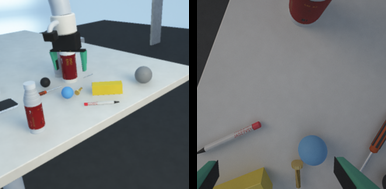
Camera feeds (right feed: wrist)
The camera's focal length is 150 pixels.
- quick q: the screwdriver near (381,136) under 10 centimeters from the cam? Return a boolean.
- false
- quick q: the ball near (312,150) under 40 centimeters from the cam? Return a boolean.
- true
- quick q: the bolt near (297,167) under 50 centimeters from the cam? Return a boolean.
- true
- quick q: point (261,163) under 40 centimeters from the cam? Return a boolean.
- true
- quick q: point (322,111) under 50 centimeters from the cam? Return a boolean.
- true
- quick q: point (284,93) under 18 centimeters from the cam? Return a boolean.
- false
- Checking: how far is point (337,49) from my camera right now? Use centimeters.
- about 22.8 centimeters
